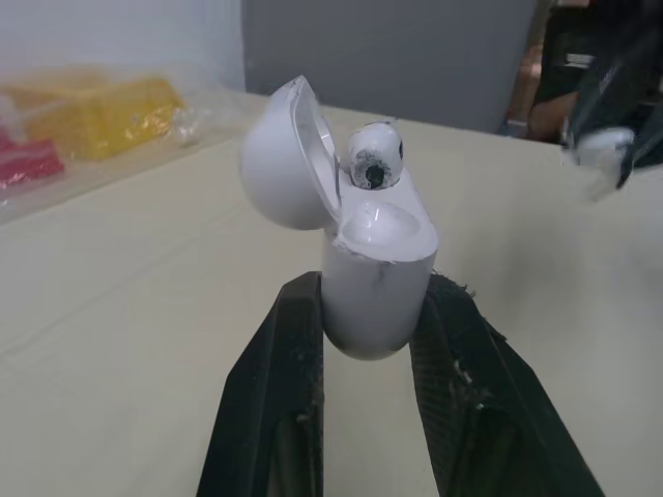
**How far away does the spot at pixel x=629, y=162 sit from the point where this was shot? Give it in inches.**
Looks like 4.3 inches.

**Assess if the spot at pixel x=64, y=199 is at a larger distance from the camera than the spot at pixel x=270, y=163. (Y/N)**
Y

**What's the distance between the spot at pixel x=390, y=263 and the spot at pixel x=458, y=321? Give it in inches.**
Estimated: 0.6 inches.

